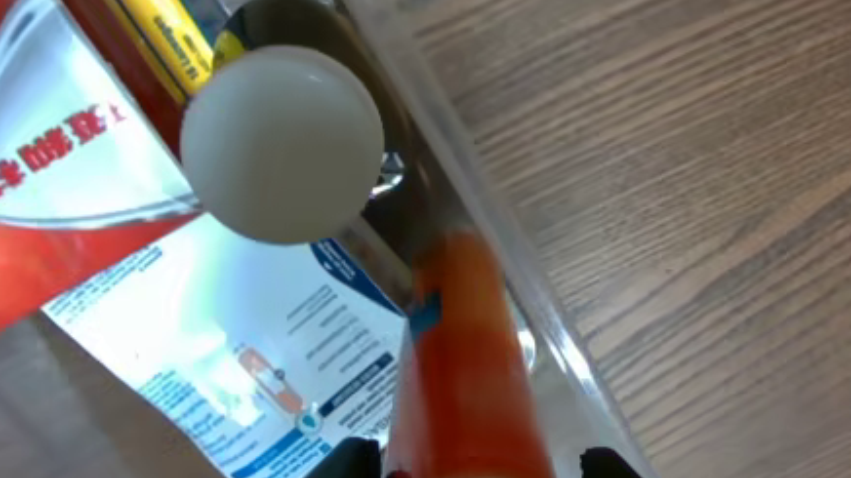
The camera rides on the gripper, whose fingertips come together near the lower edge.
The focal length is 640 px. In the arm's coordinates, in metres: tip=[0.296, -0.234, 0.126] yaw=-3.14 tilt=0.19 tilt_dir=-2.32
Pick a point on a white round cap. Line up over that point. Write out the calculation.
White round cap: pixel (282, 135)
Going straight down, the gripper lands at: (470, 472)
Error right in the image ≈ -0.026 m
Error up in the image ≈ 0.048 m
Image right, in the arm's axes = (cos(yaw), sin(yaw)) = (cos(-3.14), sin(-3.14)) = (-1.000, -0.002)
Image up, in the arm's axes = (-sin(yaw), cos(yaw)) = (0.002, -1.000)
Move = error right × image right + error up × image up = -0.026 × (-1.000, -0.002) + 0.048 × (0.002, -1.000) = (0.026, -0.048) m
New position = tip + move = (0.296, -0.234) + (0.026, -0.048) = (0.322, -0.282) m
Length of the move = √(0.026² + (-0.048)²) = 0.055 m
Lined up already (within 0.02 m)? 0.055 ≥ 0.02, so no
